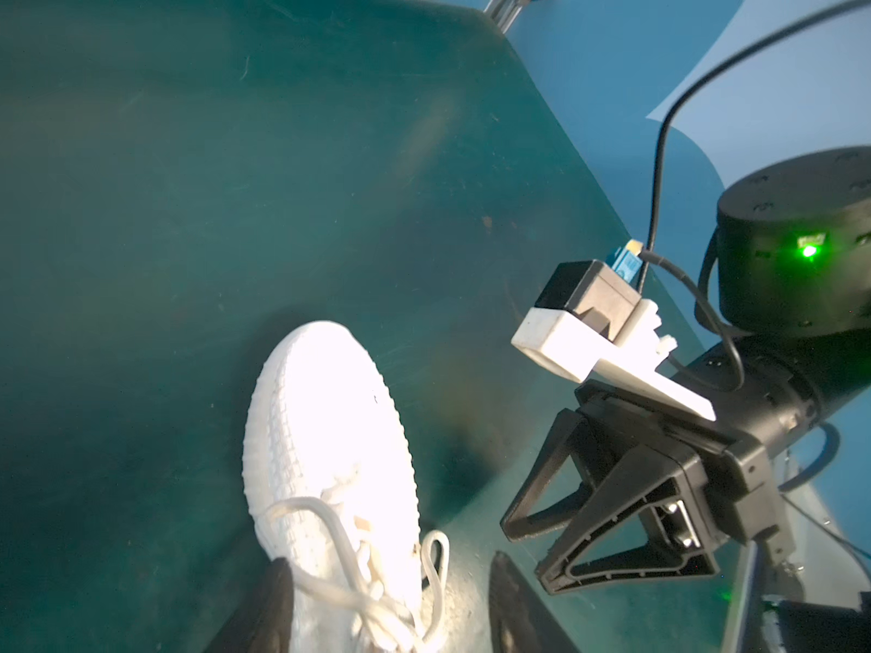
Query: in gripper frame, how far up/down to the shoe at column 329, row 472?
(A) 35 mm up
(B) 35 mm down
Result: (B) 35 mm down
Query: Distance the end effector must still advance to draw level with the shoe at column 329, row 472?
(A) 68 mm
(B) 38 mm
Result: (A) 68 mm
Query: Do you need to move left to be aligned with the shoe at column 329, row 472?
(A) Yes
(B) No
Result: (A) Yes
